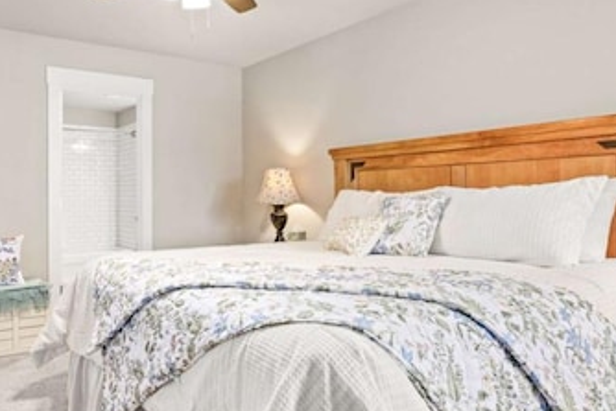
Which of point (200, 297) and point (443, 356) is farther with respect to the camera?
point (200, 297)

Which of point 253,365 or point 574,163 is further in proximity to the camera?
point 574,163

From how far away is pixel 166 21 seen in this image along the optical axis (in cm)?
378

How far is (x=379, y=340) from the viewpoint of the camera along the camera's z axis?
50.3 inches

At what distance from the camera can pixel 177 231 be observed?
475 centimetres

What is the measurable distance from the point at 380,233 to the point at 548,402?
1.45 meters

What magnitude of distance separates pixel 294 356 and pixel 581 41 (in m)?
2.43

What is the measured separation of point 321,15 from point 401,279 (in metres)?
2.52

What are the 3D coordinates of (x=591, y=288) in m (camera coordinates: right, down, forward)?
(0.98, 0.29, 2.07)

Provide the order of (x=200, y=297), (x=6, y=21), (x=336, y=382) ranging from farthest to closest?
(x=6, y=21) → (x=200, y=297) → (x=336, y=382)

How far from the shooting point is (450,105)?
136 inches

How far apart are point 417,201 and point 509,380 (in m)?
1.59

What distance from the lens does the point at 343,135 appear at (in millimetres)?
4146

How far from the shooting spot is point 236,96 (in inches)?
202

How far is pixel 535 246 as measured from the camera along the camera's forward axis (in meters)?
2.49

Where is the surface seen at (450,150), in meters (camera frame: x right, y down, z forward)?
(0.82, -0.33, 3.34)

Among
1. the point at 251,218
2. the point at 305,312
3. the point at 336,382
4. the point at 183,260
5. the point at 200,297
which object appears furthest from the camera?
the point at 251,218

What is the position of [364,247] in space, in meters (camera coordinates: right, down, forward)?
(0.28, 0.22, 2.91)

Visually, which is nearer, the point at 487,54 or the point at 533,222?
the point at 533,222

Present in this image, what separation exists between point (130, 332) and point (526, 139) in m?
2.24

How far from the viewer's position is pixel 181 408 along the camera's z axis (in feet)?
5.06

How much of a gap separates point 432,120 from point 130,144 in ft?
14.6

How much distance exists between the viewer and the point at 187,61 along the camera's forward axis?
4787 mm
